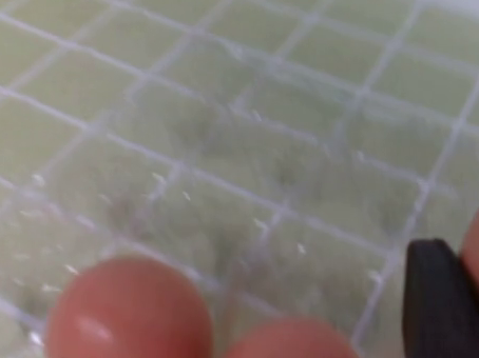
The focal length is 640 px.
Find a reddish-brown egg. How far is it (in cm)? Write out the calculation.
Position in the image: (130, 307)
Endpoints: (54, 307), (206, 307)
Size in pixels = 206 - 54 = 152 px
True size ~ 4.4 cm
Depth = focal length * true size / size in pixels = 640 * 4.4 / 152 = 18.5 cm
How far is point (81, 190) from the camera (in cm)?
26.6
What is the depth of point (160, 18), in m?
0.350
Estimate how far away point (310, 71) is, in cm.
33.0
